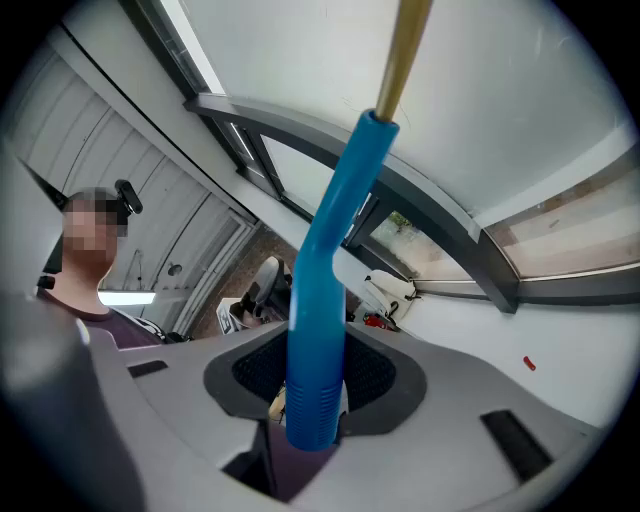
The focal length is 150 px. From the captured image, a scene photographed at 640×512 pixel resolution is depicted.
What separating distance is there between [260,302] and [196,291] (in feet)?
8.863

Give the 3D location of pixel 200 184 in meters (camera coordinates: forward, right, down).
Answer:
(1.479, -1.444, -0.836)

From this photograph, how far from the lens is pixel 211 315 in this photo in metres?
2.360

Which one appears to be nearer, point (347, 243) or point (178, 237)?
point (347, 243)

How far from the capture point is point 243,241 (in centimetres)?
243.0

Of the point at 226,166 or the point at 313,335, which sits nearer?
the point at 313,335

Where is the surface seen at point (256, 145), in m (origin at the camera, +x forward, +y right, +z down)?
(0.751, -0.369, -0.639)

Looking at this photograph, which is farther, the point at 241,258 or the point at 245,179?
the point at 241,258

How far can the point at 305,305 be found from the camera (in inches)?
3.60

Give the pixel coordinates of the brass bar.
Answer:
(400,59)

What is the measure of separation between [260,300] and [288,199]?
1.309 metres

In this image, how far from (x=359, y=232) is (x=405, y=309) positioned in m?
0.715

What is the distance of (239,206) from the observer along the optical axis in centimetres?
207.3

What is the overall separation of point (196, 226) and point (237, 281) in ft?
3.763

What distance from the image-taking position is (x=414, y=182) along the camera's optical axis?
1.157ft

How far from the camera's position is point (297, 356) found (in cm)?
8.2

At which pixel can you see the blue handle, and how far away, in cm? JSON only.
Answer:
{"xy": [317, 329], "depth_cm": 8.6}

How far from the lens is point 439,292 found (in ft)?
2.874

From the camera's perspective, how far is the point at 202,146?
99.5cm
